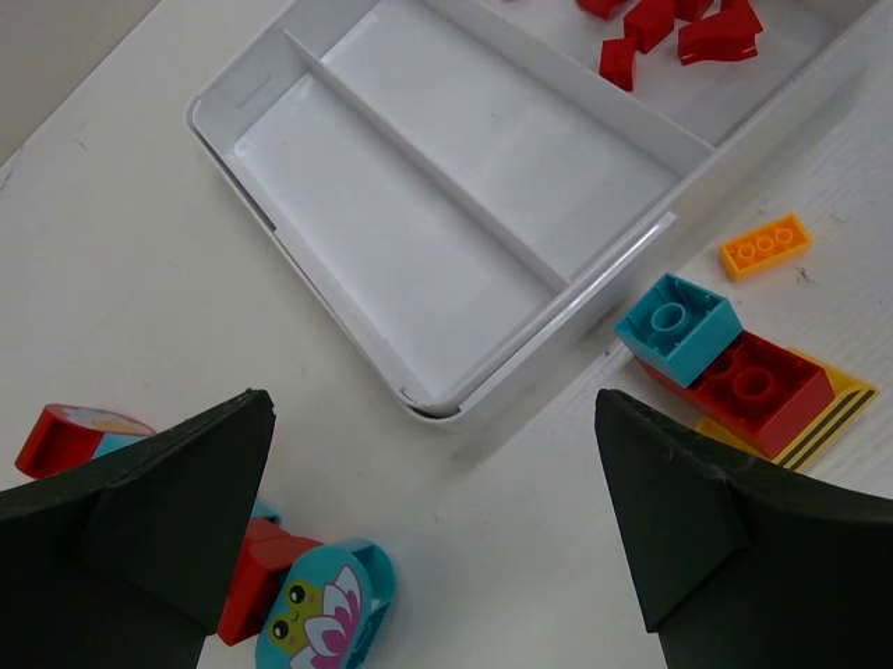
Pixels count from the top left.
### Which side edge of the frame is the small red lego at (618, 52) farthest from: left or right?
left

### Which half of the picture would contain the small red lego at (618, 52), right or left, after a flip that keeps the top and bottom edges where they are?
left

